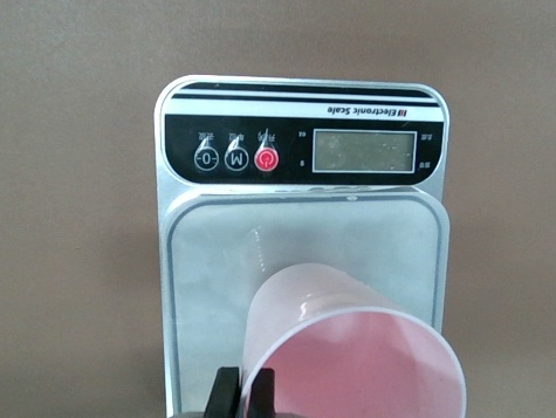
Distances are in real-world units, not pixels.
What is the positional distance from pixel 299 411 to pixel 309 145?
124 millimetres

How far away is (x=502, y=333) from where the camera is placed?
28.8cm

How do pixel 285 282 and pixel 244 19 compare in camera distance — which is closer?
pixel 285 282

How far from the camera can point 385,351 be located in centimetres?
20.3

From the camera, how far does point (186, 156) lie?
8.66 inches

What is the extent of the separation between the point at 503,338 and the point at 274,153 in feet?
0.640

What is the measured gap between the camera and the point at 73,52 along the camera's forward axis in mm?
222

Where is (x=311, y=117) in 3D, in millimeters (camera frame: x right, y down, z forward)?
(17, -45, 224)

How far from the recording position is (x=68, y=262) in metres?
0.240

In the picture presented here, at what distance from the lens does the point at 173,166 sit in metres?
0.221

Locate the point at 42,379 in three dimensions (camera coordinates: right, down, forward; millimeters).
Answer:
(-133, 96, 250)

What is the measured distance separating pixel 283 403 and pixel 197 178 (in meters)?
0.112

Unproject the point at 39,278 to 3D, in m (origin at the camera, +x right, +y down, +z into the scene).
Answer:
(-0.128, 0.037, 0.239)

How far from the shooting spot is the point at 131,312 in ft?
0.820

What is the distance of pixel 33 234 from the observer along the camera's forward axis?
0.235 meters

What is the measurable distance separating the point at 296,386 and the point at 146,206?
0.119 m

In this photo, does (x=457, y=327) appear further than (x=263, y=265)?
Yes

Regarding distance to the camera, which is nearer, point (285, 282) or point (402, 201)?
point (285, 282)

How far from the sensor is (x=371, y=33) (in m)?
0.241

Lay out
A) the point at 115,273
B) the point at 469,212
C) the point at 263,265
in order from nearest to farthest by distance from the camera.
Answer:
the point at 263,265, the point at 115,273, the point at 469,212

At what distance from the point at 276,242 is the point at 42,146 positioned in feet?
0.418

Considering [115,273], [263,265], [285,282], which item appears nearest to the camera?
[285,282]

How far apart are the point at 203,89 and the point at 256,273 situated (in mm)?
92
